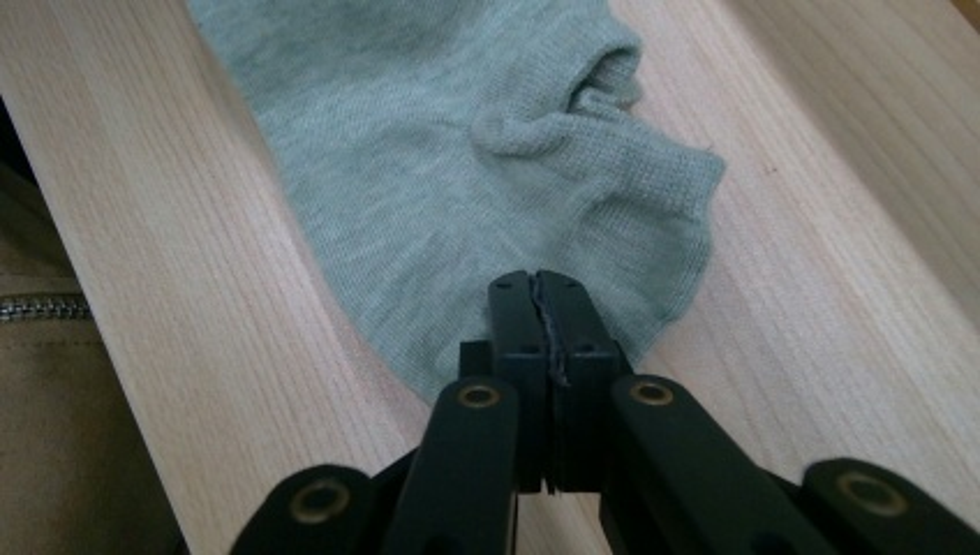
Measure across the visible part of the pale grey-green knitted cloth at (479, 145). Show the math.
True size ≈ 8.4 cm
Edges: (306, 233), (634, 67)
Size in pixels = √((634 - 306)² + (233 - 67)²) = 368 px
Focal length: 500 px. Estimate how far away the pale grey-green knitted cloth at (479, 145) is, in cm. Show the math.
Depth = focal length · true size / size in pixels = 500 · 8.4 / 368 = 11.4 cm
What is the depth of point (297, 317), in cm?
11.9
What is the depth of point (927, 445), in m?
0.105
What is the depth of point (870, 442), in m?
0.106
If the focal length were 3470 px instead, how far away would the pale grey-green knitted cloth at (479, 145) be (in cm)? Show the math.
Depth = focal length · true size / size in pixels = 3470 · 8.4 / 368 = 79.2 cm
